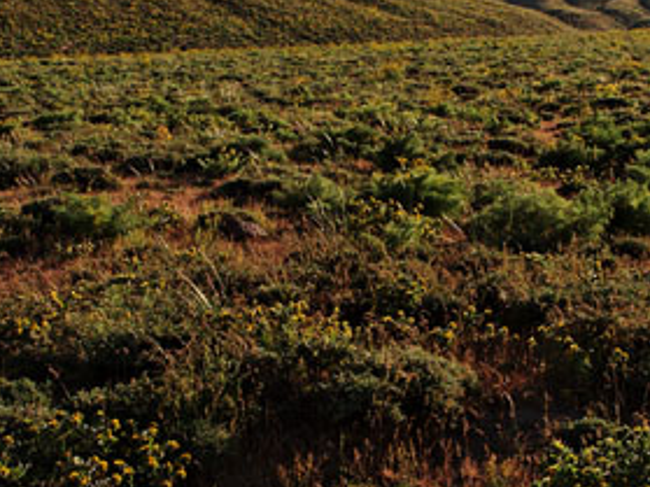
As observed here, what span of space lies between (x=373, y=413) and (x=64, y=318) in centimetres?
288

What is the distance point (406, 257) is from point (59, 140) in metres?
9.35

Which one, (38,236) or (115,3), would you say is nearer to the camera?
(38,236)

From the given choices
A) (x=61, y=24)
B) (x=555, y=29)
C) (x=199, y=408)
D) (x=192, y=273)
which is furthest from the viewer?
(x=555, y=29)

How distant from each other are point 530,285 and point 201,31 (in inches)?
1874

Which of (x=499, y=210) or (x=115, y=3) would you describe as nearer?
(x=499, y=210)

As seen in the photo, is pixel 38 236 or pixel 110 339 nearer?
pixel 110 339

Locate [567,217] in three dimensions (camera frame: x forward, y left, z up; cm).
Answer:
(817, -270, 29)

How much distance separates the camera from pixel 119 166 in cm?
1246

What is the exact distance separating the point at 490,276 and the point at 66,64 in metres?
29.7

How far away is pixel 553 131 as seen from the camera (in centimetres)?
1518

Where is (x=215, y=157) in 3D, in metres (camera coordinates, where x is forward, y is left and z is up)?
(12.68, 1.80, 1.46)

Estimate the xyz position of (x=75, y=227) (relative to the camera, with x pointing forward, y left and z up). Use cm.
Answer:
(898, 286, 21)

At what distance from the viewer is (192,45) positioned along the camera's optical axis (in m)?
48.0

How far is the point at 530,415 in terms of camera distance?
5.24m

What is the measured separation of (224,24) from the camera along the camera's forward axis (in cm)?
5325

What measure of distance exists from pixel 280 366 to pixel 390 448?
1.07 m

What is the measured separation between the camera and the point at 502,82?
22.5 m

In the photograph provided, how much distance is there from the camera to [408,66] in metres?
27.8

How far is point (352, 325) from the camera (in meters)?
6.56

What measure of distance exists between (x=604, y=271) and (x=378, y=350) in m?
2.87

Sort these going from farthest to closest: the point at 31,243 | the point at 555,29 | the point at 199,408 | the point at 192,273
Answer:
the point at 555,29, the point at 31,243, the point at 192,273, the point at 199,408

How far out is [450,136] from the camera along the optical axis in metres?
14.5
